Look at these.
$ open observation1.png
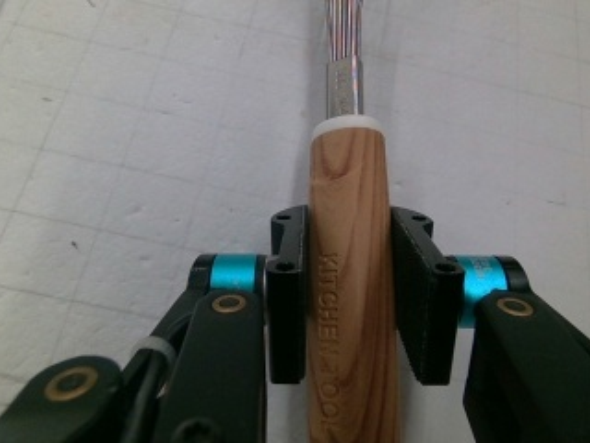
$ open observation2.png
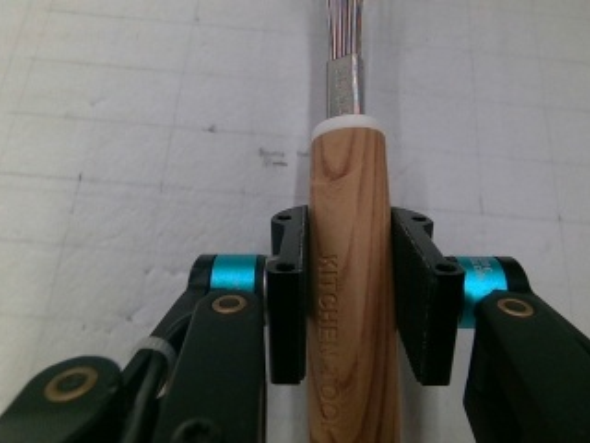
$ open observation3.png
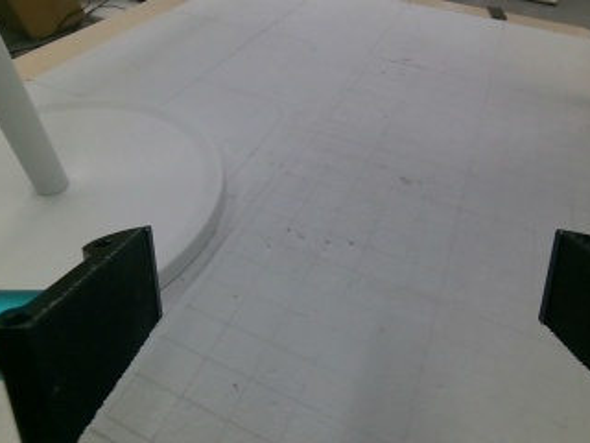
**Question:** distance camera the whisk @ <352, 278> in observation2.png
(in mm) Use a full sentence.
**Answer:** The distance between the camera and the whisk @ <352, 278> in observation2.png comes out to 79 millimeters.

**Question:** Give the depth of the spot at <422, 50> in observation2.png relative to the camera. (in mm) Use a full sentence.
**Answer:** The z-distance from the camera to the spot at <422, 50> in observation2.png is 134 millimeters.

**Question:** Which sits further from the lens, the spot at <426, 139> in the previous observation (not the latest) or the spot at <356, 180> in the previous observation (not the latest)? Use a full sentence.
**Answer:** Given the spot at <356, 180> in the previous observation (not the latest) and the spot at <426, 139> in the previous observation (not the latest), the farther one from the lens is the spot at <426, 139> in the previous observation (not the latest).

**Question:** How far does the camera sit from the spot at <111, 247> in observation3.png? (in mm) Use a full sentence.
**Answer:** The distance between the camera and the spot at <111, 247> in observation3.png comes out to 81 millimeters.

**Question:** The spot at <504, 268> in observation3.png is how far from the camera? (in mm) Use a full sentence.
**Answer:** From where the picture was taken, the spot at <504, 268> in observation3.png is about 231 millimeters away.

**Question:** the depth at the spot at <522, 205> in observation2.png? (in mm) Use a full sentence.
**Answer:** From the lens, the spot at <522, 205> in observation2.png is about 118 millimeters away.

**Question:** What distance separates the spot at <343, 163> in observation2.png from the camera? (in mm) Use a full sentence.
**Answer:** The camera is separated from the spot at <343, 163> in observation2.png by 86 millimeters.

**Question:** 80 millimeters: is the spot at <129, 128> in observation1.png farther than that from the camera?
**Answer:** Yes

